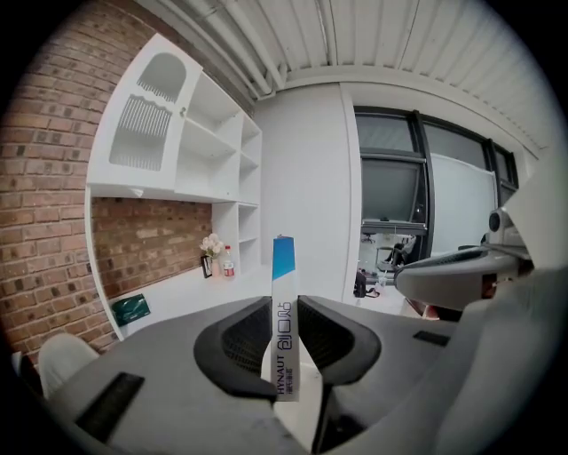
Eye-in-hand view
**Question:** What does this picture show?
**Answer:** It shows a fisheye view of a gripper holding a narrow blue and white package in a room with white shelving, a brick wall and windows.

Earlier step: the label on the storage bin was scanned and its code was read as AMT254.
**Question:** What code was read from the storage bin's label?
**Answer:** The code read from the storage bin's label was AMT254.

**Question:** Can you tell if pixel (x=342, y=225) is more than 600 millimetres away from the camera? Return a boolean.
**Answer:** true

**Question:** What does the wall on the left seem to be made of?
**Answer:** It seems to be made of reddish-brown bricks.

**Question:** Work out which of pixel (x=362, y=261) and the box at (x=282, y=302) is closer to the camera.
**Answer:** the box at (x=282, y=302)

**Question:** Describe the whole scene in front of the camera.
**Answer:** A gripper holds a slim blue and white package upright in the middle of the view. Behind it is a room with a brick wall on the left, white cabinets and shelves, and a white counter with a few items on it. Dark-framed windows are on the right, and the ceiling is white with exposed pipes.

**Question:** Check which of pixel (x=159, y=229) and pixel (x=222, y=251) is farther from the camera.
**Answer:** pixel (x=222, y=251)

